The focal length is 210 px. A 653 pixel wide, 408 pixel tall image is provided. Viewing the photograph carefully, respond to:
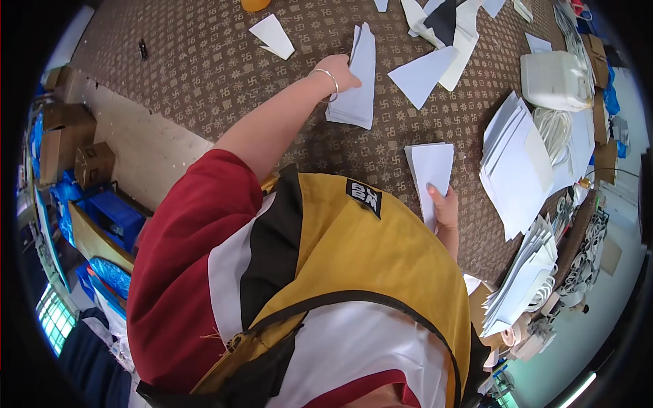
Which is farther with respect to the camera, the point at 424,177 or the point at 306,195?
the point at 424,177

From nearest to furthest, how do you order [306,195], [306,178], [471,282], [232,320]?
1. [232,320]
2. [306,195]
3. [306,178]
4. [471,282]

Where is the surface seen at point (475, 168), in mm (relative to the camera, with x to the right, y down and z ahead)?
(395, -91, 492)

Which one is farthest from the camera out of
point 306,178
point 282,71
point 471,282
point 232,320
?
point 471,282

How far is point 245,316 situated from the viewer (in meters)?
0.103

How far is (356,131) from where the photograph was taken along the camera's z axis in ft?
1.434

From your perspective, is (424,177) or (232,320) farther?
(424,177)

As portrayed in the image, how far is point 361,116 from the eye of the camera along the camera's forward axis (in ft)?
1.346

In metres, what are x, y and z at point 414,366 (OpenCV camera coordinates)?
(0.073, 0.155, 0.137)

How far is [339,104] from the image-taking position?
38.0 cm

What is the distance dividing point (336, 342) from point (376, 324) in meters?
0.042

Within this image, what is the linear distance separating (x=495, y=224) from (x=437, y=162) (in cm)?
40.4

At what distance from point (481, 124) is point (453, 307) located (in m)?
0.509

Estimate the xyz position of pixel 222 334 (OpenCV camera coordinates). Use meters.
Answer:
(-0.066, 0.078, 0.089)

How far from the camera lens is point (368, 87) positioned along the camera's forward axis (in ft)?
1.306

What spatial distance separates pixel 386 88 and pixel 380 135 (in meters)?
0.111

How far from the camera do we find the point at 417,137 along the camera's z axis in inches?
17.99

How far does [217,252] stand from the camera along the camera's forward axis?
116 millimetres

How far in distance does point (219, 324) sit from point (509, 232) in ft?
2.870

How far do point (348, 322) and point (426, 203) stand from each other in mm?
380

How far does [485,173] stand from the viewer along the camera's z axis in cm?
45.1

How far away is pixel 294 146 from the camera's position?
435mm
